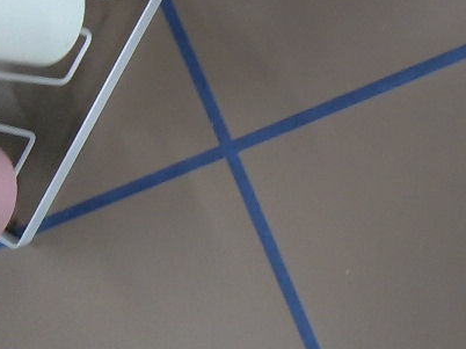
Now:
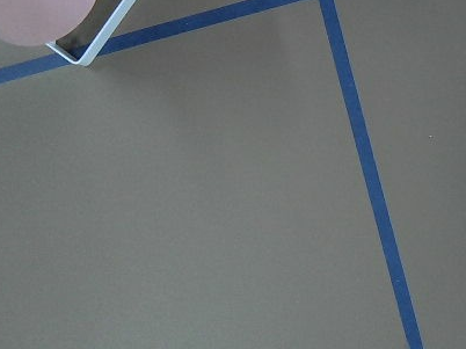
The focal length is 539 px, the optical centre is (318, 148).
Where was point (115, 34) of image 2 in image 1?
[49, 213]
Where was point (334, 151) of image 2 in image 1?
[259, 296]
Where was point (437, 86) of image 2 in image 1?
[345, 226]
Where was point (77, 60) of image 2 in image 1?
[16, 244]
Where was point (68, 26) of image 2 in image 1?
out of view
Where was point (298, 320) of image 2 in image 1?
out of view
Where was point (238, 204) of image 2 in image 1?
out of view
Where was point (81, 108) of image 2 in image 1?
[27, 282]
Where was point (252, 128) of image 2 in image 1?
[181, 283]
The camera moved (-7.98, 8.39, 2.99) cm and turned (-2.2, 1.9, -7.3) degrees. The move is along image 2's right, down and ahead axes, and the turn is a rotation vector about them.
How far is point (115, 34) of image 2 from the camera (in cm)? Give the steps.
Same point in image 1: (49, 213)
Lens distortion: small
Without the rotation = (49, 213) rotated by (2.2, -1.9, 7.3) degrees = (22, 157)
Shift in y = 157 - 34 = 123 px
Pixels from centre = 157 - 148 = 9 px
Depth = (focal length × move down - pixels from centre × move ahead) / shift = (539 × 8.39 - 9 × 2.99) / 123 = (4522.21 - 26.91) / 123 = 4495.3 / 123 = 36.5 cm
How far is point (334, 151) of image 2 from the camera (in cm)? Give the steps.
Same point in image 1: (259, 296)
Lens distortion: small
Without the rotation = (259, 296) rotated by (2.2, -1.9, 7.3) degrees = (225, 265)
Shift in y = 265 - 151 = 114 px
Pixels from centre = 265 - 148 = 117 px
Depth = (focal length × move down - pixels from centre × move ahead) / shift = (539 × 8.39 - 117 × 2.99) / 114 = (4522.21 - 349.83) / 114 = 4172.38 / 114 = 36.6 cm
